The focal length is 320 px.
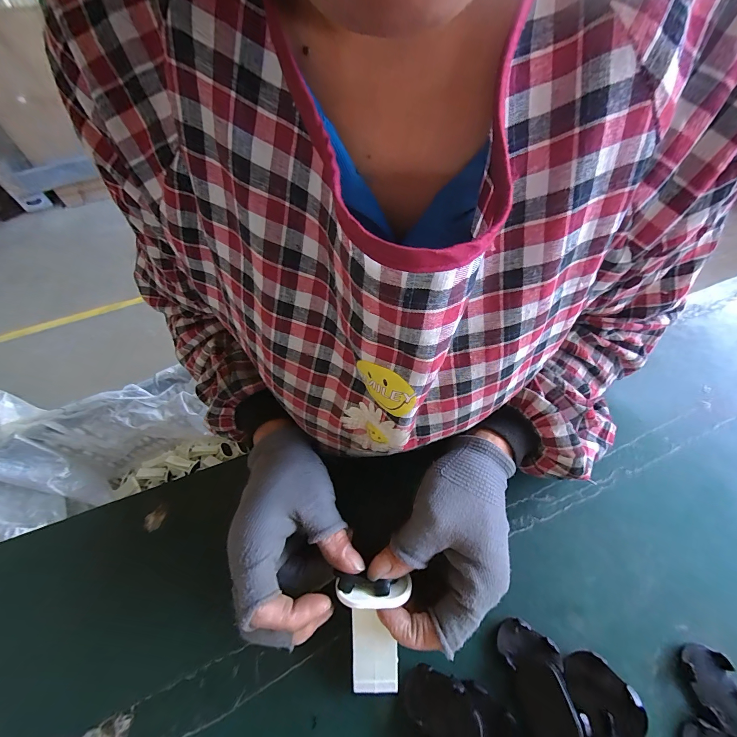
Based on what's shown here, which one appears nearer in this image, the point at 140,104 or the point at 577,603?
the point at 140,104

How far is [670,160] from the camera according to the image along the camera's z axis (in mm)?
142

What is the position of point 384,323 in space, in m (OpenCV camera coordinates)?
(0.007, -0.019, 0.137)

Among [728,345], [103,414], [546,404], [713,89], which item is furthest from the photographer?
[103,414]

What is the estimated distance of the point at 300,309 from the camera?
0.596 feet

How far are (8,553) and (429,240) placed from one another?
1.333ft

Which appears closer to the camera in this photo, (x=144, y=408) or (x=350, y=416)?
(x=350, y=416)

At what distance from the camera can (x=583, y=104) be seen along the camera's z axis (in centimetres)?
12.0

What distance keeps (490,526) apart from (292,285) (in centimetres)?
18.7

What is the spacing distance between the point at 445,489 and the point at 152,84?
10.64 inches

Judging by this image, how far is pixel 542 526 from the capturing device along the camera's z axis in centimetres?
27.1

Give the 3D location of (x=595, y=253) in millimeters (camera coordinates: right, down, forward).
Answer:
(110, -56, 157)

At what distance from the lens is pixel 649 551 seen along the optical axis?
0.849ft

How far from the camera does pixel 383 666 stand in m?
0.209

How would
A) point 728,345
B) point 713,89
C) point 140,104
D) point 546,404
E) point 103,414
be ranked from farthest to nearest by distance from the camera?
1. point 103,414
2. point 728,345
3. point 546,404
4. point 140,104
5. point 713,89

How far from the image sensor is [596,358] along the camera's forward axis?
0.931 feet

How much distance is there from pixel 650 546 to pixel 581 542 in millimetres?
53

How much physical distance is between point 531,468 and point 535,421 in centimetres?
4.8

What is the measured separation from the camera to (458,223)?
14.5 cm

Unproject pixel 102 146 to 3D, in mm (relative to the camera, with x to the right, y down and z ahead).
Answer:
(-154, -129, 187)

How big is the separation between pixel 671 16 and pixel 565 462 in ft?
0.753

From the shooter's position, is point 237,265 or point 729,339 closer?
point 237,265

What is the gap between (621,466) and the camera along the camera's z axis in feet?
0.971
